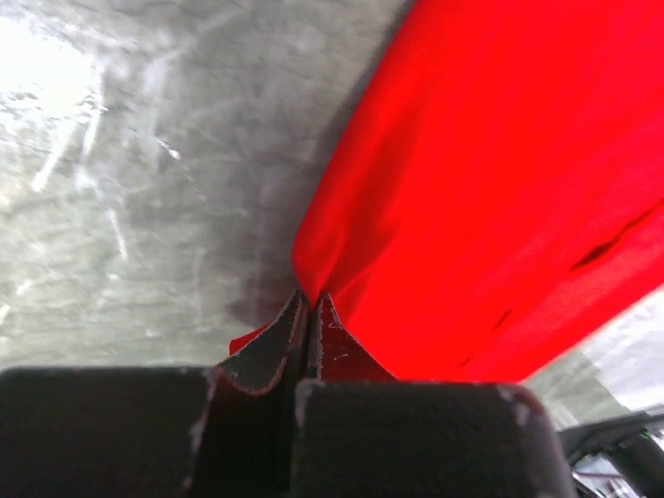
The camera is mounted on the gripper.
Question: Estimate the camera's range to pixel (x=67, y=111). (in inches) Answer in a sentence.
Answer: The z-distance from the camera to pixel (x=67, y=111) is 4.2 inches.

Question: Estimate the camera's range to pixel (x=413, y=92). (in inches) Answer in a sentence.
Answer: The z-distance from the camera to pixel (x=413, y=92) is 5.0 inches.

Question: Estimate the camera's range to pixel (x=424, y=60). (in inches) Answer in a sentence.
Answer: The z-distance from the camera to pixel (x=424, y=60) is 4.8 inches.

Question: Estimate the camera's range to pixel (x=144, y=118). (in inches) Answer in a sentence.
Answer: The z-distance from the camera to pixel (x=144, y=118) is 4.4 inches.

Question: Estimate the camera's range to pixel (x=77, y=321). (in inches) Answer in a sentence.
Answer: The z-distance from the camera to pixel (x=77, y=321) is 5.9 inches.

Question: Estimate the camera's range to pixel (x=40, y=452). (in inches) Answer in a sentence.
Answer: The z-distance from the camera to pixel (x=40, y=452) is 1.2 inches.

